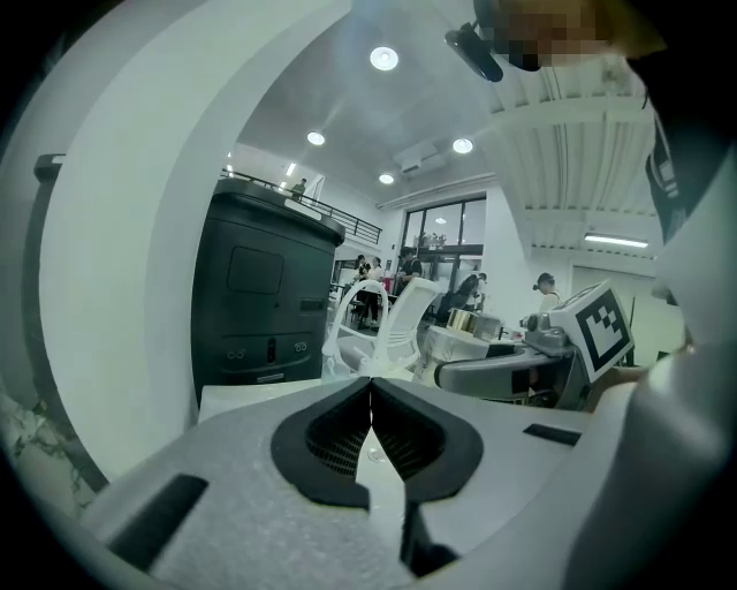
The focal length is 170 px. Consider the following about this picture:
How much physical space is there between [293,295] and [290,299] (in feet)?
0.046

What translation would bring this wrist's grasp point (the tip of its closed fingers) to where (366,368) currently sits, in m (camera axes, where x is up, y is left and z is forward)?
(-0.176, 0.013, 0.389)

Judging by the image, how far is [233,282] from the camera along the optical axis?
408 millimetres

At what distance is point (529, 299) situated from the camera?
3.487 metres

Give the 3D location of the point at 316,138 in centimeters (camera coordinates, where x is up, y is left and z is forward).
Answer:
(466.9, 159.1, 413.1)

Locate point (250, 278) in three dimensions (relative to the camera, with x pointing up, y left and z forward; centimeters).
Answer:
(4.0, 33.8, 44.1)

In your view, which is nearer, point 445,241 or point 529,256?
point 529,256

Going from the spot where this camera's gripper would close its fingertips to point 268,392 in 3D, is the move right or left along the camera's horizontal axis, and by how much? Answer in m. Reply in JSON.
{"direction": "left", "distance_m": 0.271}

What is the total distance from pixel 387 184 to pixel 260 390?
7.496 metres

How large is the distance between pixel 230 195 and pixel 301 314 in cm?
42.9

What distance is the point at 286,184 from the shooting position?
201.47 inches

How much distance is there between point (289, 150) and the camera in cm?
449.9

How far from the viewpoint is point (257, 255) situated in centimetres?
44.8

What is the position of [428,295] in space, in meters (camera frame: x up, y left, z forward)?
(-0.019, -0.350, 0.973)

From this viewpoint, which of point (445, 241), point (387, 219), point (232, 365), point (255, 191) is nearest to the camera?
point (255, 191)

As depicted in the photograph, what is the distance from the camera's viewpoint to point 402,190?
6461mm

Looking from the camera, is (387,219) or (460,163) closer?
(460,163)

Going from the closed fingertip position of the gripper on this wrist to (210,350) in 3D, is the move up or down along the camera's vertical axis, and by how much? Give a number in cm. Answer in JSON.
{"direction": "down", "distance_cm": 11.1}

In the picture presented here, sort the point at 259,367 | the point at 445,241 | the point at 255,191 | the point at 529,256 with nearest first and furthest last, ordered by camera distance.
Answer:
the point at 255,191, the point at 259,367, the point at 529,256, the point at 445,241

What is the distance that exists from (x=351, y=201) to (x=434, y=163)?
349.5 cm

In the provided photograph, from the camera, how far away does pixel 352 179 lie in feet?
19.885

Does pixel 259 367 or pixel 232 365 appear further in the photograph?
pixel 259 367

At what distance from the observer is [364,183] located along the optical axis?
20.735ft

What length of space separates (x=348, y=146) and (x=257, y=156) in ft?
9.818

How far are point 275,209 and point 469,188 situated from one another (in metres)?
6.451

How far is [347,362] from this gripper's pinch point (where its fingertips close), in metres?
0.869

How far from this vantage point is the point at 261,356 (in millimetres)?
491
